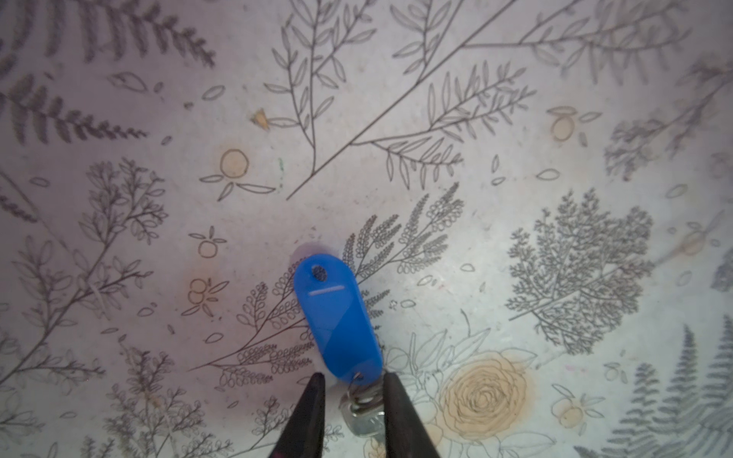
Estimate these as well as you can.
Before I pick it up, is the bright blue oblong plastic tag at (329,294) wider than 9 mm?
Yes.
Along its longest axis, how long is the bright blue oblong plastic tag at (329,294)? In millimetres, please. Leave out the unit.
50
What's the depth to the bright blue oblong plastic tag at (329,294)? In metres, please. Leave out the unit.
0.085
